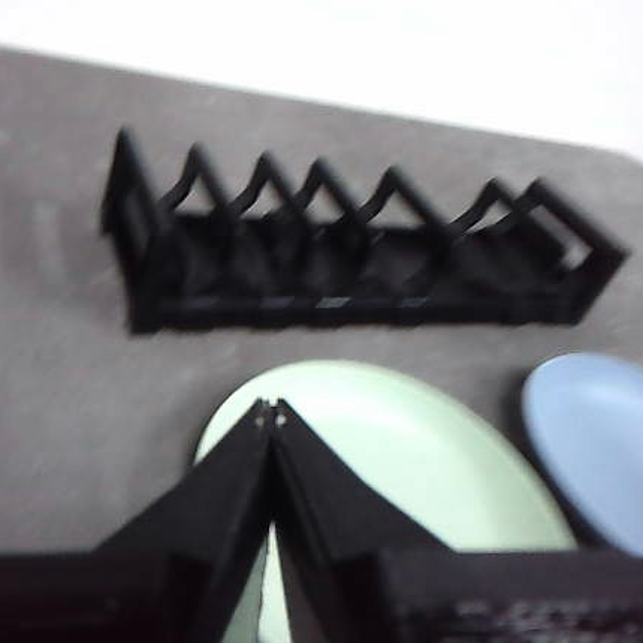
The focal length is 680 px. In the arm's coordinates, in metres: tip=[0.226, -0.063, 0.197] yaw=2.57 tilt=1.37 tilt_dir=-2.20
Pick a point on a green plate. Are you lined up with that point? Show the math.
Green plate: pixel (432, 456)
Going straight down, the gripper lands: below the picture
Gap right in the picture ≈ 0.151 m
Gap up in the picture ≈ 0.186 m
Picture right, in the arm's axes = (cos(yaw), sin(yaw)) = (cos(2.57), sin(2.57)) = (-0.841, 0.541)
Picture up, in the arm's axes = (-sin(yaw), cos(yaw)) = (-0.541, -0.841)
Move = gap right · picture right + gap up · picture up = 0.151 · (-0.841, 0.541) + 0.186 · (-0.541, -0.841) = (-0.228, -0.075) m
Target = tip + move = (0.226, -0.063) + (-0.228, -0.075) = (-0.002, -0.138) m
Length of the move = √((-0.228)² + (-0.075)²) = 0.240 m
Lined up (within 0.02 m)? 0.240 ≥ 0.02, so no
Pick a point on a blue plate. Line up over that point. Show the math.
Blue plate: pixel (639, 452)
Going straight down, the gripper lands: below the picture
Gap right in the picture ≈ 0.318 m
Gap up in the picture ≈ 0.238 m
Picture right, in the arm's axes = (cos(yaw), sin(yaw)) = (cos(2.57), sin(2.57)) = (-0.841, 0.541)
Picture up, in the arm's axes = (-sin(yaw), cos(yaw)) = (-0.541, -0.841)
Move = gap right · picture right + gap up · picture up = 0.318 · (-0.841, 0.541) + 0.238 · (-0.541, -0.841) = (-0.396, -0.028) m
Target = tip + move = (0.226, -0.063) + (-0.396, -0.028) = (-0.170, -0.091) m
Length of the move = √((-0.396)² + (-0.028)²) = 0.397 m
Lined up already (within 0.02 m)? 0.397 ≥ 0.02, so no
